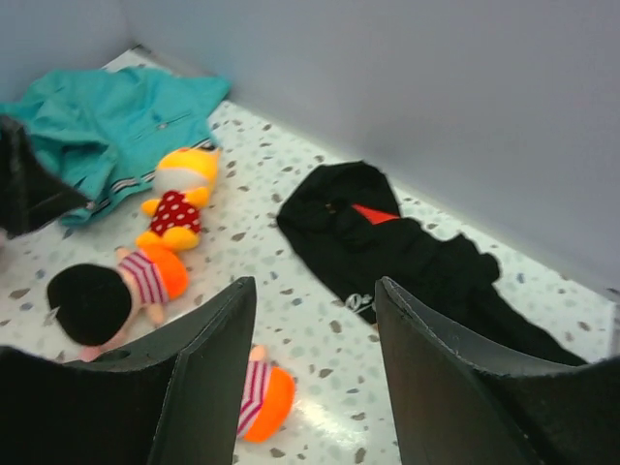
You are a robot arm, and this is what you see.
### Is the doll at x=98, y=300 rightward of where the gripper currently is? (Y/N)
N

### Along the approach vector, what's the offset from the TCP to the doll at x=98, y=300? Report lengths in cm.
16.0 centimetres

